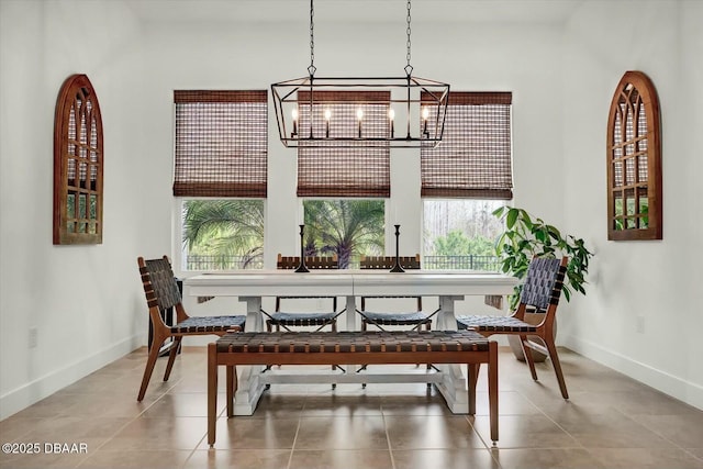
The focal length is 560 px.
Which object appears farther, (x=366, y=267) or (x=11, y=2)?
(x=366, y=267)

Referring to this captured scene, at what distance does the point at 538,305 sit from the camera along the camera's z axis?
3773 millimetres

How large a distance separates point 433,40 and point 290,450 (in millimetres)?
4296

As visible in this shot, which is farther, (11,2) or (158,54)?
(158,54)

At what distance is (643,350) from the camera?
4031mm

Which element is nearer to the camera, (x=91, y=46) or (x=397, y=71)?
(x=91, y=46)

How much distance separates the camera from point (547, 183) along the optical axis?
18.2 ft

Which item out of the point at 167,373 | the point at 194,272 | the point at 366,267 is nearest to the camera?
the point at 167,373

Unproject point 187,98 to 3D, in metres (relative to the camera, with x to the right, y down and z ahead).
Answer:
(-1.63, -1.35, 5.56)

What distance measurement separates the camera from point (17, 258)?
3.32 m

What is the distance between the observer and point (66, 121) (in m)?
3.84

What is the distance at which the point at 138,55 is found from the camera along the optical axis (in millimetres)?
5395

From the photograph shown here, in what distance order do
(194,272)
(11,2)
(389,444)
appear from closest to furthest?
1. (389,444)
2. (11,2)
3. (194,272)

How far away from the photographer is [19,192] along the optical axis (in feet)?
11.0

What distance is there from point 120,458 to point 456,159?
409 cm

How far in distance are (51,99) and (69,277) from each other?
1235mm

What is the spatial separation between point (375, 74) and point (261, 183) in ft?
5.12

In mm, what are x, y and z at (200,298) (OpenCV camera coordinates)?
(-907, 383, 3357)

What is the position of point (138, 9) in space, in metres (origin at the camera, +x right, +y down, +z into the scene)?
(-1.98, -2.10, 5.21)

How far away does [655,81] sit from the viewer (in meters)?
3.89

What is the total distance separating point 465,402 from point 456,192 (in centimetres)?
274

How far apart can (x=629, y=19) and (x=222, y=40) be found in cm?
366

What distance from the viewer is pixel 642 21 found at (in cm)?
409
